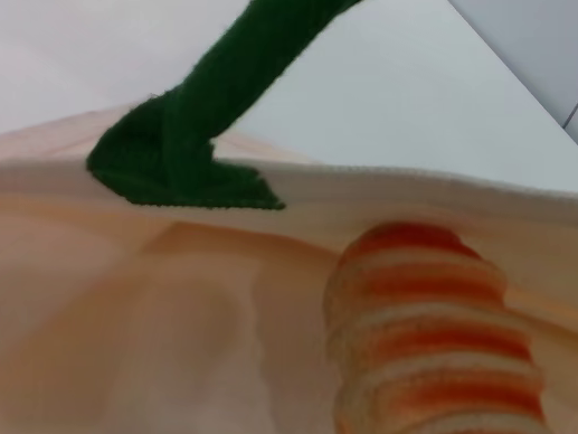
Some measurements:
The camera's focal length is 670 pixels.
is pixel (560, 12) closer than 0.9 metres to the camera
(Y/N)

Y

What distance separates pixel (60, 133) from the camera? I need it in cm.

Approx. 40.1 centimetres

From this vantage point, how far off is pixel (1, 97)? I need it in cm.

Approx. 41.2 centimetres

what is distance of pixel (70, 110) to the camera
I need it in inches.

Approx. 16.4 inches

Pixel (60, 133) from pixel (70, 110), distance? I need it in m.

Approx. 0.023 metres

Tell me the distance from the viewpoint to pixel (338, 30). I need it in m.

Approx. 0.545 metres

